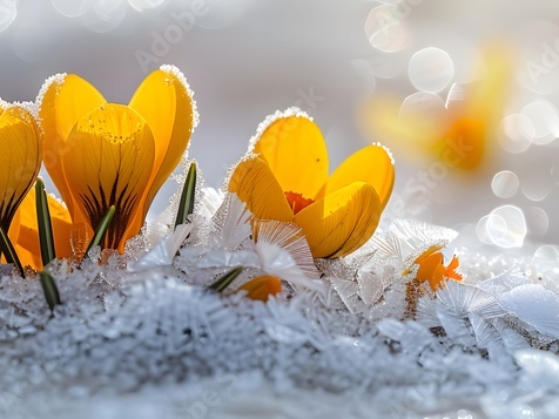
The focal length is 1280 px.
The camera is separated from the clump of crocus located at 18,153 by 31.8 cm.
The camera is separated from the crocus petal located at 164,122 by 33.6 cm.
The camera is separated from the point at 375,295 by 33.7 cm.
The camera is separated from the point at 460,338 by 33.1 cm.
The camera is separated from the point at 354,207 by 32.9 cm.
